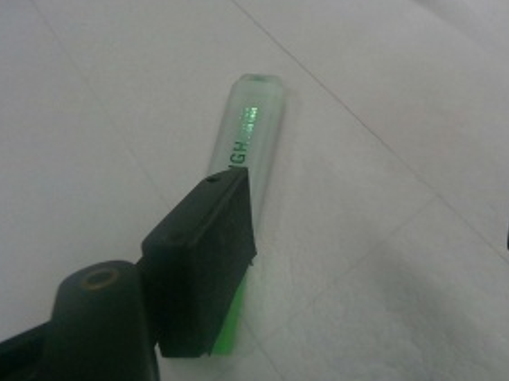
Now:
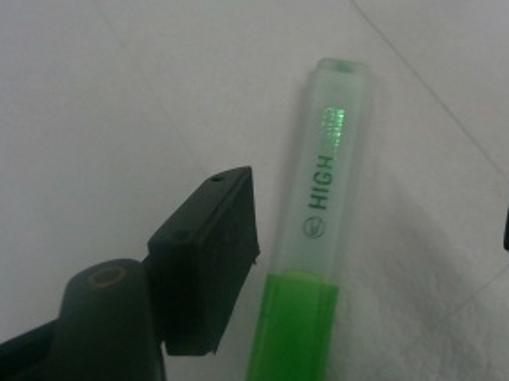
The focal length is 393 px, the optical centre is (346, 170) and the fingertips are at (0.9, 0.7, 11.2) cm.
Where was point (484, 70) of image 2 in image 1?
[378, 79]
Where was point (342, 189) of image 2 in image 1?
[255, 168]
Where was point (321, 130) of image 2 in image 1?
[237, 123]
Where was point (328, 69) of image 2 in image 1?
[246, 79]
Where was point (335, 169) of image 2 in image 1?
[248, 151]
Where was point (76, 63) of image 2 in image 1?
[45, 96]
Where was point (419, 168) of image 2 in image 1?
[326, 154]
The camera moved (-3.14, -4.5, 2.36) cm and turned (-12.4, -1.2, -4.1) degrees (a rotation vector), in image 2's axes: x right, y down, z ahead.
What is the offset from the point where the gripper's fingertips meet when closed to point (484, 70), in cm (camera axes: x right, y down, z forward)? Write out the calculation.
Same point in image 1: (378, 79)
Lens distortion: small
With the camera's turn undone = (378, 79) rotated by (12.4, 1.2, 4.1) degrees = (399, -14)
Parallax in x = 399 - 484 = -85 px
Pixels from centre = 399 - 346 = 53 px
Depth = (focal length · move right - pixels from centre · move ahead) / parallax = (393 · (-3.14) - 53 · 2.36) / (-85) = (-1234.02 - 125.08) / (-85) = -1359.1 / (-85) = 16.0 cm
Right of the camera = (x - centre x) · depth / focal length = (484 - 346) · 16.0 / 393 = 5.6 cm
Down from the camera = (y - centre y) · depth / focal length = (70 - 170) · 16.0 / 393 = -4.1 cm
Offset = (right, down, depth) - fingertips = (5.6, -4.1, 16.0) - (0.9, 0.7, 11.2) = (4.7, -4.8, 4.8) cm
Would closing now pinch that exact spot? no
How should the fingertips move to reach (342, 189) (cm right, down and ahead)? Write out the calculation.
Same point in image 1: (255, 168)
Lens distortion: small
With the camera's turn undone = (255, 168) rotated by (12.4, 1.2, 4.1) degrees = (265, 75)
Parallax in y = 75 - 189 = -114 px
Pixels from centre = 75 - 170 = -95 px
Depth = (focal length · move down - pixels from centre · move ahead) / parallax = (393 · (-4.5) - (-95) · 2.36) / (-114) = (-1768.5 - (-224.2)) / (-114) = -1544.3 / (-114) = 13.5 cm
Right of the camera = (x - centre x) · depth / focal length = (342 - 346) · 13.5 / 393 = -0.1 cm
Down from the camera = (y - centre y) · depth / focal length = (189 - 170) · 13.5 / 393 = 0.7 cm
Offset = (right, down, depth) - fingertips = (-0.1, 0.7, 13.5) - (0.9, 0.7, 11.2) = (-1.0, 0.0, 2.3) cm
Would closing now pinch that exact spot? no
